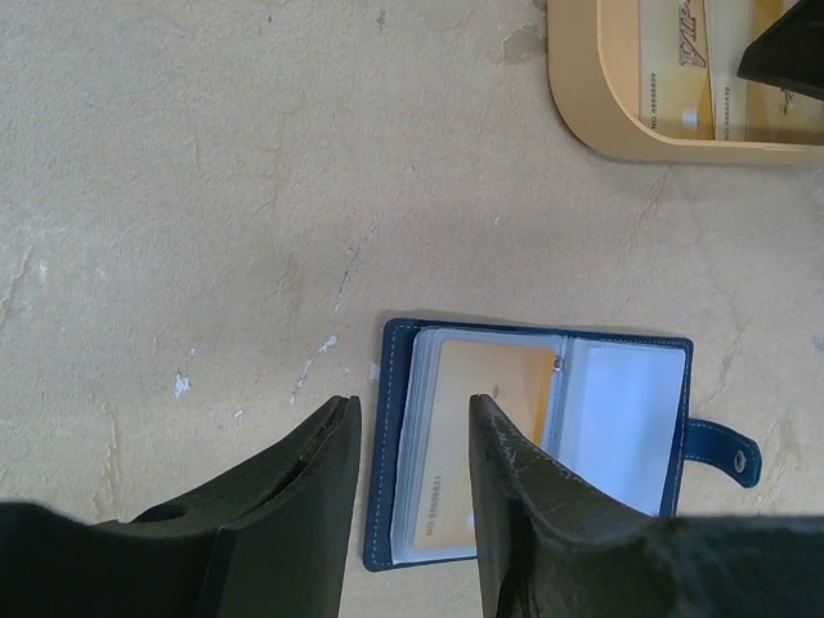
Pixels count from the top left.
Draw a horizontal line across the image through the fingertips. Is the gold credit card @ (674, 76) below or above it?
Above.
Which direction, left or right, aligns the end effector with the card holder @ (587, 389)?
Right.
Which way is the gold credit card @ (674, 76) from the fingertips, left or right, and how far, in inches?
Right by 4.5 in.
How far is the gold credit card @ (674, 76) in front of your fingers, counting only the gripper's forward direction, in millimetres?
172 mm.
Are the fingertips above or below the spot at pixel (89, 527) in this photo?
Above.
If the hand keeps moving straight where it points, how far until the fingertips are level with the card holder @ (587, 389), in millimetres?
59 mm.
